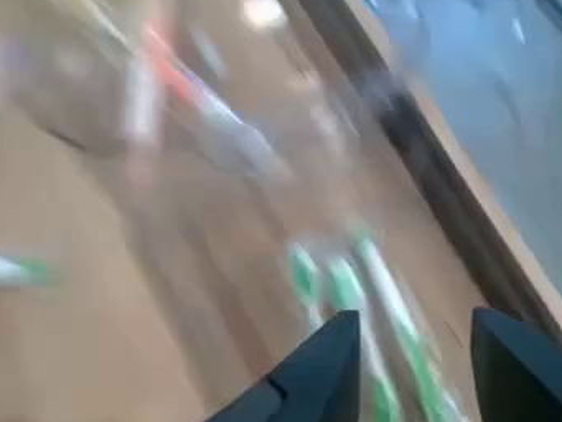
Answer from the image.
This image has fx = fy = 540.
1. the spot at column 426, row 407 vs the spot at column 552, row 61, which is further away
The spot at column 552, row 61.
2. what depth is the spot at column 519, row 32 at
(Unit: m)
Around 1.547 m.
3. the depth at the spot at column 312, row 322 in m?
Around 0.279 m.
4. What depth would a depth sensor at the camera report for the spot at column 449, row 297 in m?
Around 0.287 m.
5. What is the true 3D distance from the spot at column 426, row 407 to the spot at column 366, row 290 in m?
Around 0.069 m.
